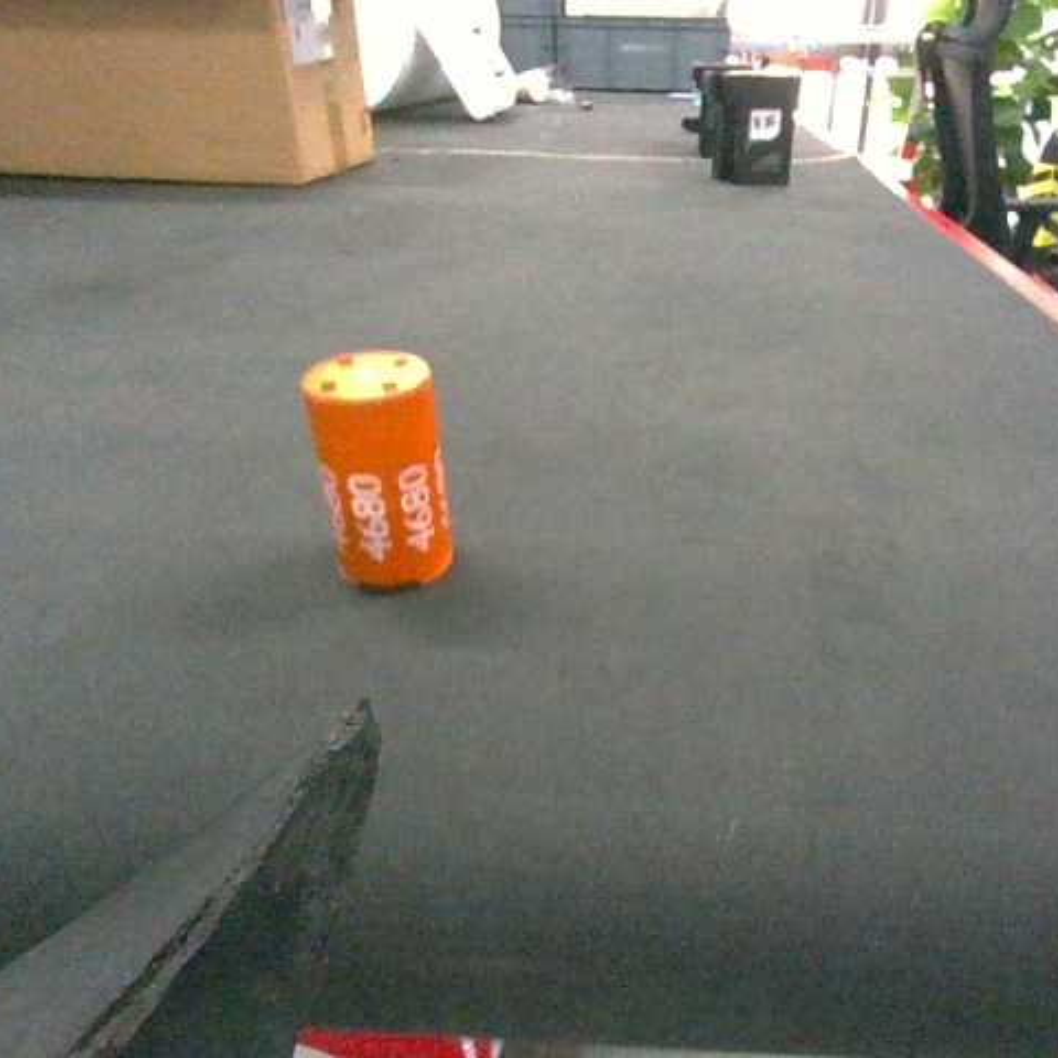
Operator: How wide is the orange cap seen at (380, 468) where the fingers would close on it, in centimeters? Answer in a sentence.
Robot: In reality, the orange cap seen at (380, 468) is 4.4 centimeters wide.
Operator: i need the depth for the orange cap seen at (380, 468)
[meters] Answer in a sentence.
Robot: From where the picture was taken, the orange cap seen at (380, 468) is about 0.309 meters away.
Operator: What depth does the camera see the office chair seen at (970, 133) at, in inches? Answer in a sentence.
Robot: The depth of the office chair seen at (970, 133) is 68.9 inches.
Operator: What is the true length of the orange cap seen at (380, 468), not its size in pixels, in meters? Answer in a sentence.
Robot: The longest visible dimension of the orange cap seen at (380, 468) is 0.088 meters.
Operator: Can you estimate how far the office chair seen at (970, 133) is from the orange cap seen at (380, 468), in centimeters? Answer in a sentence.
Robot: Measured point to point, the orange cap seen at (380, 468) and the office chair seen at (970, 133) are 182.0 centimeters apart.
